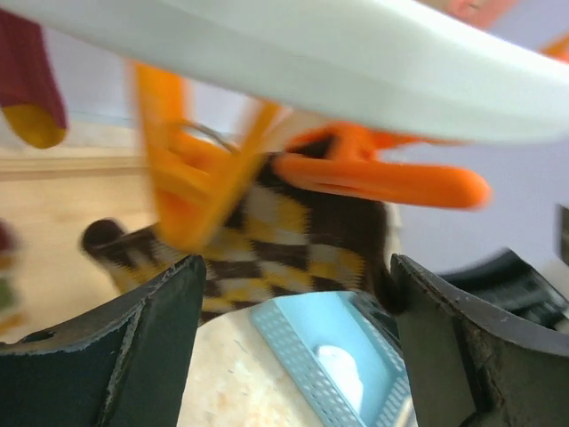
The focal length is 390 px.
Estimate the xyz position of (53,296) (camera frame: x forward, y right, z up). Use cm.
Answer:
(42.3, -25.1, -9.1)

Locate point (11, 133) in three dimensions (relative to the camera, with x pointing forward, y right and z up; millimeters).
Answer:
(490, -344, 100)

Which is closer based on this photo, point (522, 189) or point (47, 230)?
point (47, 230)

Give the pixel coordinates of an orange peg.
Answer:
(189,187)

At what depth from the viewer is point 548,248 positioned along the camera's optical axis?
67.3 cm

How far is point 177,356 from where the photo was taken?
0.384ft

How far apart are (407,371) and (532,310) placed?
0.505 feet

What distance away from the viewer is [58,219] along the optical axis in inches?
18.36

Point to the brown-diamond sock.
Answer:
[296,240]

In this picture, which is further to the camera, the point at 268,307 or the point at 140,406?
the point at 268,307

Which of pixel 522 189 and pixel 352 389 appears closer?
pixel 352 389

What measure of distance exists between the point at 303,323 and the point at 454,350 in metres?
0.563

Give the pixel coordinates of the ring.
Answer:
[358,62]

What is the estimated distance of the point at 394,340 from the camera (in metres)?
0.264

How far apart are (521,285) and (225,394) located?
391 millimetres

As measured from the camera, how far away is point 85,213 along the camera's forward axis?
49.1 cm

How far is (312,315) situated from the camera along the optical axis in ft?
2.137

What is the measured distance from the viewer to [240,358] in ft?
1.753

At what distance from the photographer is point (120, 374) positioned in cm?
8.1

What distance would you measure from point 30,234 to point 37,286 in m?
0.062
